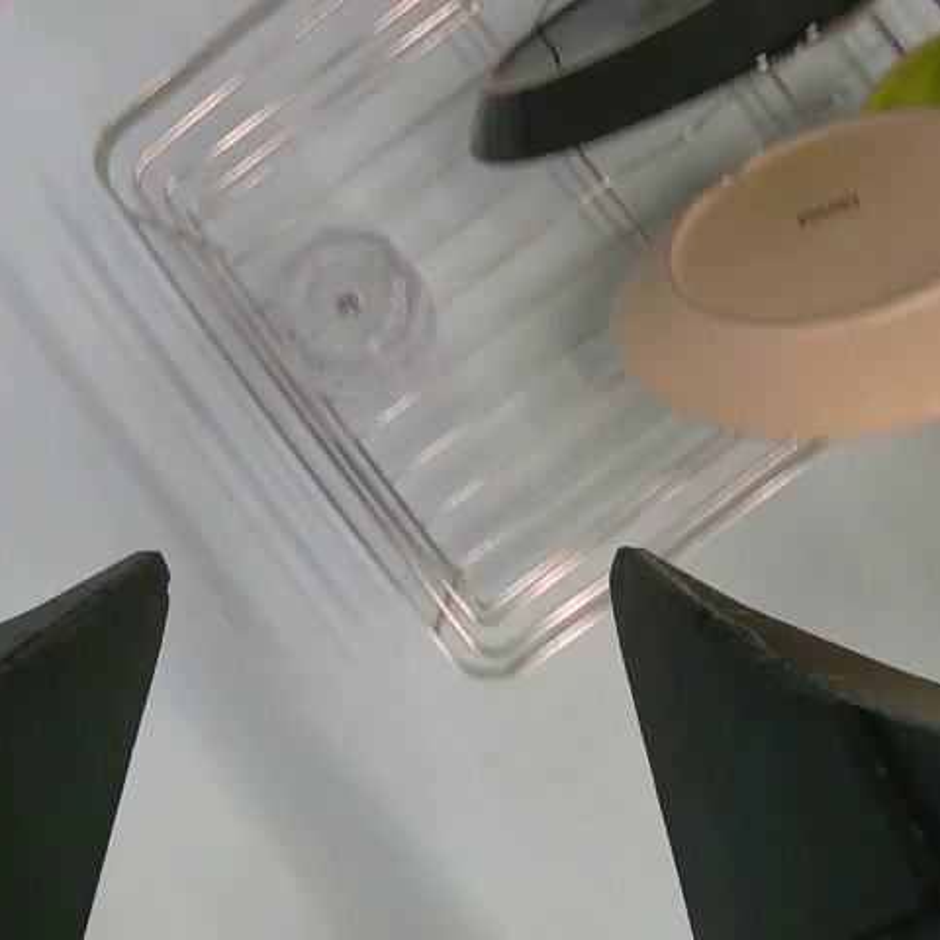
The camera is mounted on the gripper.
The vertical direction in the picture that takes the dish rack located at (492, 480) to the beige plate located at (831, 294) is up.
Horizontally in the image, the beige plate located at (831, 294) is, relative to the dish rack located at (492, 480), to the right.
